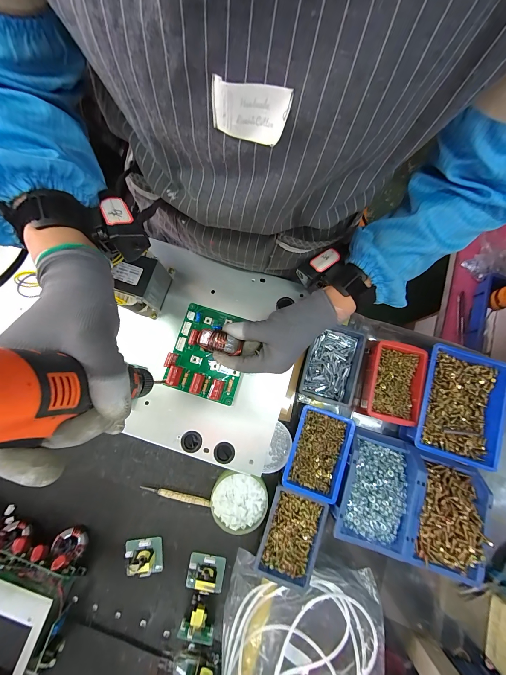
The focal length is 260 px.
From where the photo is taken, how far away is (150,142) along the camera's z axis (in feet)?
0.741

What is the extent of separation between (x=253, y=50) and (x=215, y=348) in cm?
25.7

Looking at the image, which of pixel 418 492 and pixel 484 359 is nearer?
pixel 418 492

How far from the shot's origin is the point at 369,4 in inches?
5.11

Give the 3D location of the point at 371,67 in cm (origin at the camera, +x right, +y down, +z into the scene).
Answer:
(6.5, -14.9, 14.5)

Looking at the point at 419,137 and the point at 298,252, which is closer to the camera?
the point at 419,137

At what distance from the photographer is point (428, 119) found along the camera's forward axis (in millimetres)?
186

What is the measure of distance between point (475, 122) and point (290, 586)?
64.3 centimetres

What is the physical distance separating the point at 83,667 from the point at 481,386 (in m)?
0.862

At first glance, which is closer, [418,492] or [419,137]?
[419,137]

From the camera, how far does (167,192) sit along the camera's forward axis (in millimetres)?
287

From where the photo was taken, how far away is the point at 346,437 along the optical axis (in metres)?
0.476

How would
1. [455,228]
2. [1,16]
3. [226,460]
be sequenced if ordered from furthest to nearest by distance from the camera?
1. [226,460]
2. [455,228]
3. [1,16]

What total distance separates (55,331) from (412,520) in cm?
55.9

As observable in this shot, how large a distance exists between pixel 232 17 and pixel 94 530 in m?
0.700

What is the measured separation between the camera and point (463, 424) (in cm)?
49.4

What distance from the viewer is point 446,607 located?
0.489 meters

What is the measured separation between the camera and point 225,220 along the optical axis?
269 millimetres

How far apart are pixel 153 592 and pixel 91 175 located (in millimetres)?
651

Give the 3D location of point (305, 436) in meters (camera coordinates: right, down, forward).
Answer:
(0.098, 0.183, 0.487)

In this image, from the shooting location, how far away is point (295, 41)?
5.78 inches

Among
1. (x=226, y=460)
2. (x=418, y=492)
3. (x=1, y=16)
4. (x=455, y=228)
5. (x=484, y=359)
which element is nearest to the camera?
(x=1, y=16)

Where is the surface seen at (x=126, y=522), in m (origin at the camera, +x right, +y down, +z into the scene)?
(-0.237, 0.346, 0.492)
